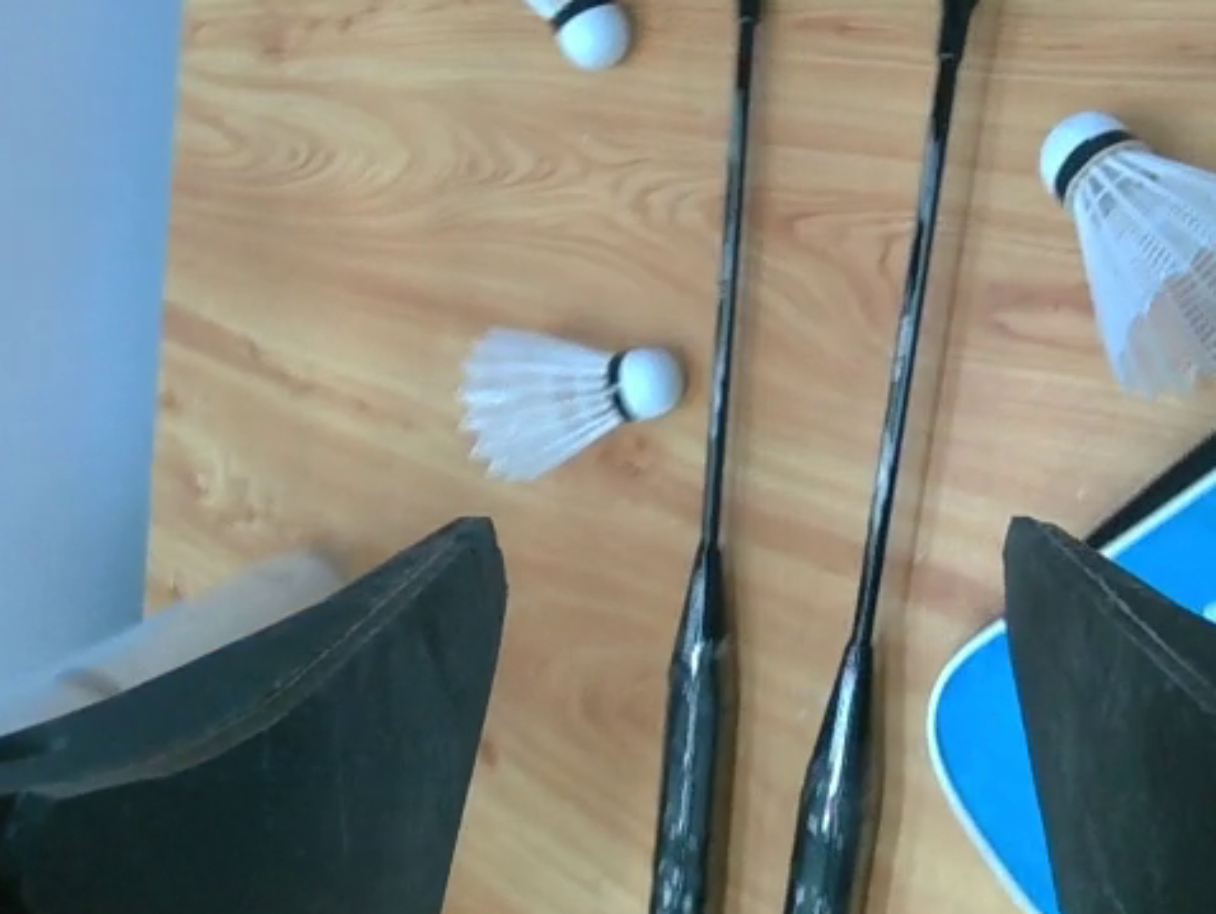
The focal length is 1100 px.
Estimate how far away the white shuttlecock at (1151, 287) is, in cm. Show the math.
Actual size ≈ 5.3 cm
Endpoints: (1115, 369), (1204, 172)
Size in the image = √((1204 - 1115)² + (369 - 172)²) = 216 px
Depth = focal length · actual size / size in the image = 1100 · 5.3 / 216 = 27.0 cm
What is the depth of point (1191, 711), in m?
0.08
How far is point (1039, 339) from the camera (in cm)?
33.3
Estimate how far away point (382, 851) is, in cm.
10.3
